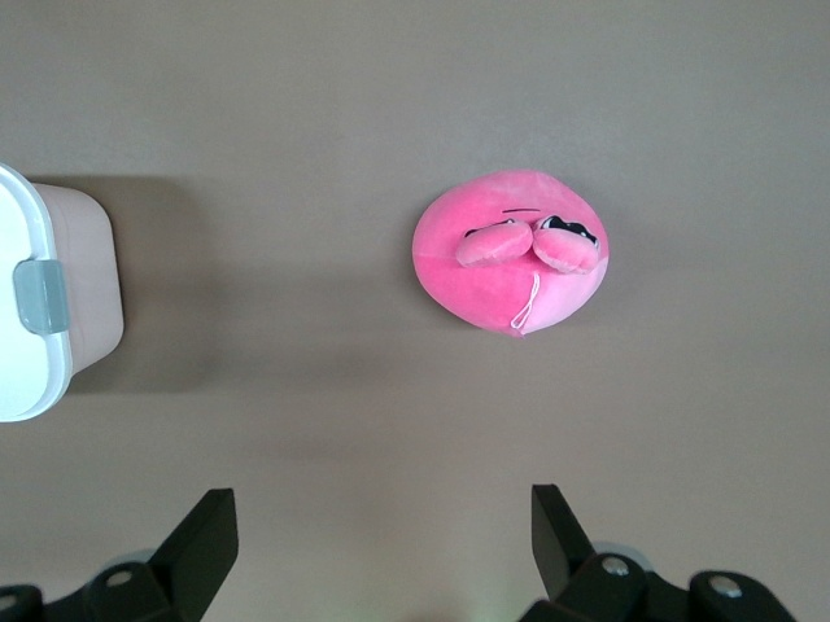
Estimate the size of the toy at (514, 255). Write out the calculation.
True size ≈ 16.0 cm
Endpoints: (450, 191), (572, 313)
Size in pixels = √((572 − 450)² + (313 − 191)²) = 173 px
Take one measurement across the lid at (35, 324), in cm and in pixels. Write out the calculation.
True size ≈ 20.2 cm
Endpoints: (35, 191), (35, 415)
Size in pixels = 415 − 191 = 224 px
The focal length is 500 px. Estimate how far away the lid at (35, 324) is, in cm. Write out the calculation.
Distance = focal length × true size ÷ size in pixels = 500 × 20.2 ÷ 224 = 45.1 cm
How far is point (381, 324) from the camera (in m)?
0.580
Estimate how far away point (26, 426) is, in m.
0.618
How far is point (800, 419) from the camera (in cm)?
58.8
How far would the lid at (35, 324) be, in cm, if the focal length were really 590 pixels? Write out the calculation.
Distance = focal length × true size ÷ size in pixels = 590 × 20.2 ÷ 224 = 53.2 cm
